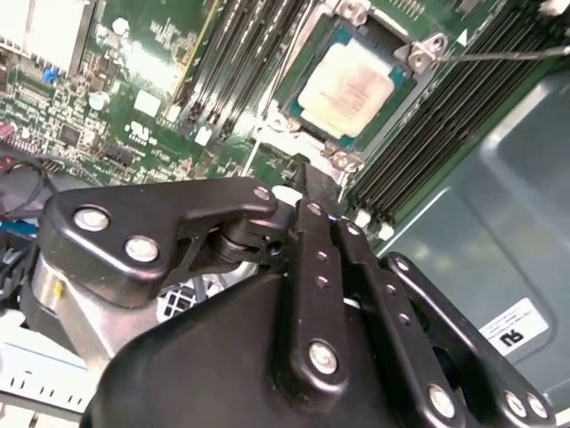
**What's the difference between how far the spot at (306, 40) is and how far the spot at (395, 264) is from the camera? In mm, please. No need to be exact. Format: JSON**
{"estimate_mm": 69}

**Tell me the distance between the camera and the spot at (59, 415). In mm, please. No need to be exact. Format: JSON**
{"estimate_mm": 253}

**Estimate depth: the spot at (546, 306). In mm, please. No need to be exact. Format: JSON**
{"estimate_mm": 143}

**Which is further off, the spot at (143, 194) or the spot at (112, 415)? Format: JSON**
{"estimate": "spot at (143, 194)"}

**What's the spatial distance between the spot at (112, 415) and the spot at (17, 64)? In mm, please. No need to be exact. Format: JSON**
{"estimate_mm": 228}

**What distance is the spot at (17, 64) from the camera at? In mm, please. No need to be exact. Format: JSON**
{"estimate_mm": 199}

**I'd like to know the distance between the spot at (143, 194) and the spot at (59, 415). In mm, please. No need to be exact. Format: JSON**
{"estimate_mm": 261}

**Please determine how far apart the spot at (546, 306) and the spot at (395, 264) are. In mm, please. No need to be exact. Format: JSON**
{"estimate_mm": 78}

